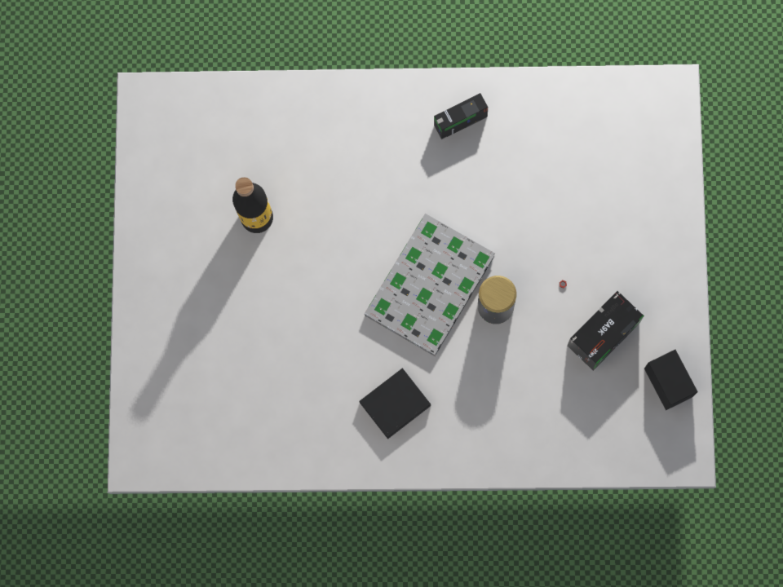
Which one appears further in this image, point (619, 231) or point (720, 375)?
point (720, 375)

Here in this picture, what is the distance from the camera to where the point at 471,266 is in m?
3.32

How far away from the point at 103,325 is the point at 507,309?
51.28 inches

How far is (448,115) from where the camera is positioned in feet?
10.92

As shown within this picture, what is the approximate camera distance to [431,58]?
428.5 centimetres

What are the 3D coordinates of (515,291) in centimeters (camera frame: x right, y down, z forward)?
(21.5, -0.4, 320.5)

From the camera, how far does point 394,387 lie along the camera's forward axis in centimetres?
327.4

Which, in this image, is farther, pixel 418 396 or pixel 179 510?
pixel 179 510

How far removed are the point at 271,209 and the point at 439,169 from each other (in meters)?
0.32

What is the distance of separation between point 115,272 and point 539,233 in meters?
0.78

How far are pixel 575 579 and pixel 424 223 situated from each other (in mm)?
1091

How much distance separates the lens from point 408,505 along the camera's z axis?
408.5 cm

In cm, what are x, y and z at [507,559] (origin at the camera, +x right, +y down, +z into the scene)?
(25.6, 58.7, 405.6)

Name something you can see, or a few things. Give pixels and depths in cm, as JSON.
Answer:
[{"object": "box", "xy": [395, 403], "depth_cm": 326.9}]

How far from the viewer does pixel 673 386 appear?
3216 millimetres

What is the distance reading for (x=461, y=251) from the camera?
3.32 m

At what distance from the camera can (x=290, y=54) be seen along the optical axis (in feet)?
14.09

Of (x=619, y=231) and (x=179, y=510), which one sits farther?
(x=179, y=510)
